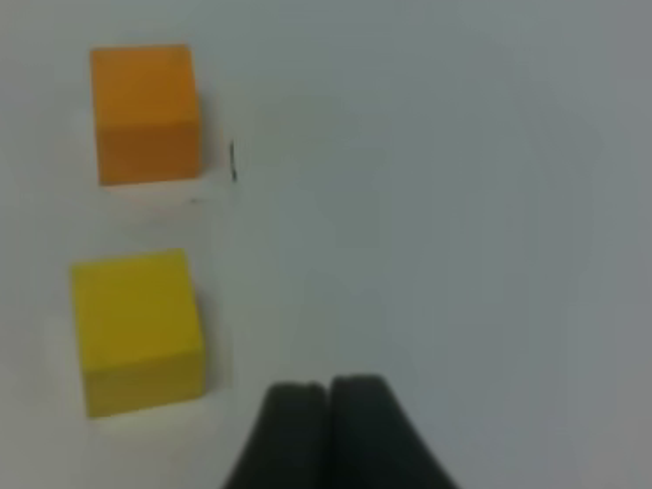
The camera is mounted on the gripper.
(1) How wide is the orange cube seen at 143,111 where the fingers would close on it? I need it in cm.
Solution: 4
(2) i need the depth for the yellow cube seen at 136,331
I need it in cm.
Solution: 36
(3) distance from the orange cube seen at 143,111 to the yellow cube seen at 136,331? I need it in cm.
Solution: 9
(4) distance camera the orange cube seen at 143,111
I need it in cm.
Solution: 42
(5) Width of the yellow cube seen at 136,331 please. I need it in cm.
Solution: 4
